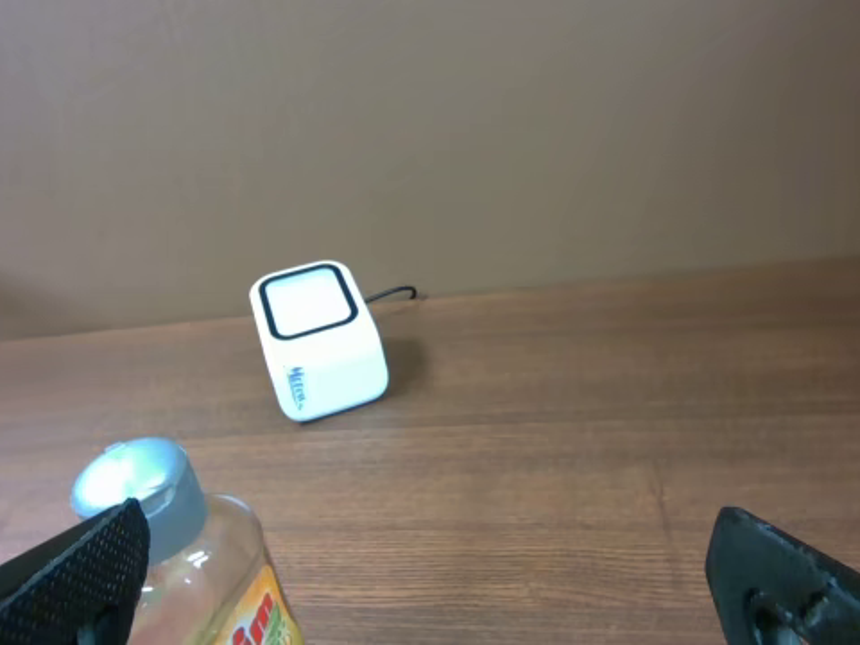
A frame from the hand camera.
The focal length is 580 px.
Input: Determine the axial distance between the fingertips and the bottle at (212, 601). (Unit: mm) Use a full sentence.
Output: The along-axis distance from the fingertips to the bottle at (212, 601) works out to 48 millimeters.
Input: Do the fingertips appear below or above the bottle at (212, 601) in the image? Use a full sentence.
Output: In the image, the fingertips are above the bottle at (212, 601).
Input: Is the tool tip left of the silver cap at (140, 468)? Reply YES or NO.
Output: NO
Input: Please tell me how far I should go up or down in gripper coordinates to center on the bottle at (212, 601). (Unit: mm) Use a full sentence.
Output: In the end effector's frame, the vertical correction needed to align with the bottle at (212, 601) is 74 millimeters down.
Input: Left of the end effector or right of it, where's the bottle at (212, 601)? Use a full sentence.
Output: The bottle at (212, 601) is positioned to the gripper's left.
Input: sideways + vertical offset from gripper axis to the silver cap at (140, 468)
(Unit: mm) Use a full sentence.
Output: To center the silver cap at (140, 468) on the tool axis, the gripper moves 80 millimeters to the left and 33 millimeters down.
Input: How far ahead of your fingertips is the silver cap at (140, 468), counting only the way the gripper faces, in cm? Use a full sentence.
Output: In the pointing direction, the distance still to close between the jaws and the silver cap at (140, 468) is 5.7 centimeters.
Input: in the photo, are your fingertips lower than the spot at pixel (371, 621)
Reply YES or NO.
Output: NO.
